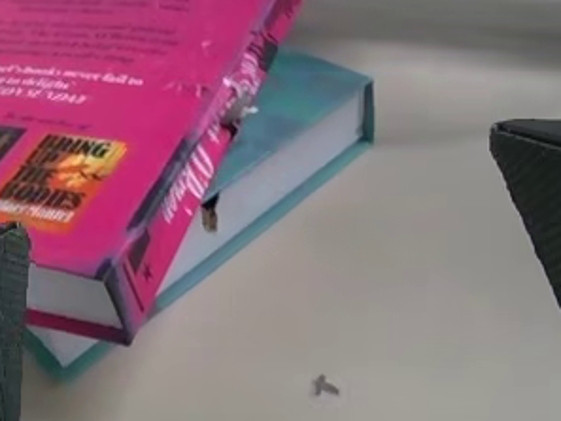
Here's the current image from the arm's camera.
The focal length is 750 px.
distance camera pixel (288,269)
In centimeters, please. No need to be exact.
~26 centimeters
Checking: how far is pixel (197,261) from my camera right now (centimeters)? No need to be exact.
~26 centimeters
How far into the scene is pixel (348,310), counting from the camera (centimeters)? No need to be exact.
~25 centimeters
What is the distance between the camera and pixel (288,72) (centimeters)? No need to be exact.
~31 centimeters
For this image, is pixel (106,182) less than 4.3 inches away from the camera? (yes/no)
no
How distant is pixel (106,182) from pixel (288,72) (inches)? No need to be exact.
~5 inches
